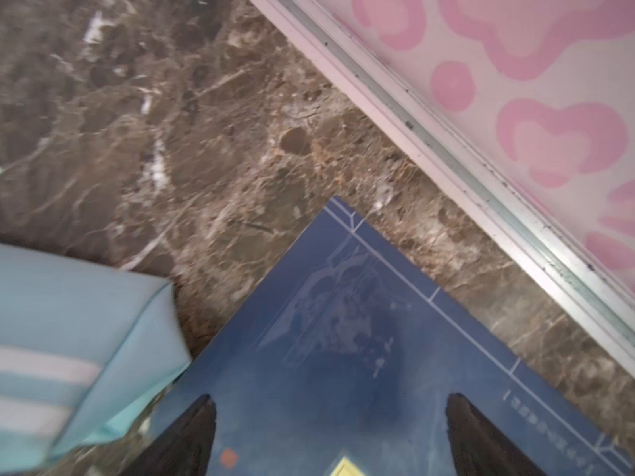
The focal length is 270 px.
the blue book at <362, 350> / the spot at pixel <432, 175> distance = 96 millimetres
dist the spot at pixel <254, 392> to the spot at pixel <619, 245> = 232 millimetres
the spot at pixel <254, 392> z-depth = 138 millimetres
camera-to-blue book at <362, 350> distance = 137 millimetres
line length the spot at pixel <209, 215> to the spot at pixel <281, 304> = 61 millimetres
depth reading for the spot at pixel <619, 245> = 158 millimetres
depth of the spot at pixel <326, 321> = 140 millimetres
